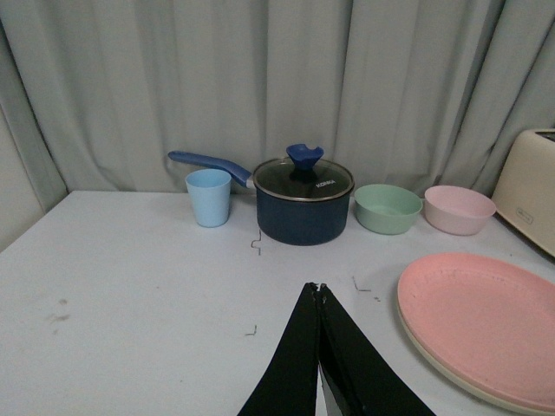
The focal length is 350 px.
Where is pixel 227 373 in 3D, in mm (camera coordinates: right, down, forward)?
(-53, 171, 367)

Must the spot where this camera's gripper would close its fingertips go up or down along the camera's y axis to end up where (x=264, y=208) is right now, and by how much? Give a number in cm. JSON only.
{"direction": "up", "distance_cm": 2.9}

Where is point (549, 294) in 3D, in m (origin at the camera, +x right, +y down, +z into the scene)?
(0.352, 0.105, 0.443)

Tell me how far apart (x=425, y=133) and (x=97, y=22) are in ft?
1.86

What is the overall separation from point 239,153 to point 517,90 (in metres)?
0.49

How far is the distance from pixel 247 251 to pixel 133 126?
0.984ft

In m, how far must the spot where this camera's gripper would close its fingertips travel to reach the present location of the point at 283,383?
0.04

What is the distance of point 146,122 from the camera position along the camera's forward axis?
60.0 centimetres

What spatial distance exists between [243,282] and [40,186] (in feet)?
1.43

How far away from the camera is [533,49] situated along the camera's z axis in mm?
534

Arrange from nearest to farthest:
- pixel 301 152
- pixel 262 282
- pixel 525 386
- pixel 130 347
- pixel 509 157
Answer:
pixel 525 386, pixel 130 347, pixel 262 282, pixel 301 152, pixel 509 157

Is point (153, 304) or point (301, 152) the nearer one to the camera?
point (153, 304)

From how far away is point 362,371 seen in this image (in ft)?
0.22

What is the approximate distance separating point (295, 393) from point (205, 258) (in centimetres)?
49.3

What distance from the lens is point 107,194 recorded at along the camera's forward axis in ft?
2.35

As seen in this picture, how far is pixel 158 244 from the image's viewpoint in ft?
1.86

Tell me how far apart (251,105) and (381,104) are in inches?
8.64

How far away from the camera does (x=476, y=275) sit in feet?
1.58

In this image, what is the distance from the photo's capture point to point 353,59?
535 millimetres

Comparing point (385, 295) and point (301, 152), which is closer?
point (385, 295)

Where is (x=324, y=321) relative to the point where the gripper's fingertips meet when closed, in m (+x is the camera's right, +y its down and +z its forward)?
(0.002, 0.004, -0.021)

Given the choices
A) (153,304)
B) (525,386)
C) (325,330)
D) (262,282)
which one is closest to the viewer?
(325,330)

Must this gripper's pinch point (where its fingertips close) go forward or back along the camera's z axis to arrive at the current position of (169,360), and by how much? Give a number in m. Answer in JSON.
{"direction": "forward", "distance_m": 0.279}

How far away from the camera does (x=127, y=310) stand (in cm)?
44.3

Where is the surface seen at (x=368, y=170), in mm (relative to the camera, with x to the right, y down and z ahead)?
(174, -82, 662)

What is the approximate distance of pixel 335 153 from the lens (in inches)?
25.28
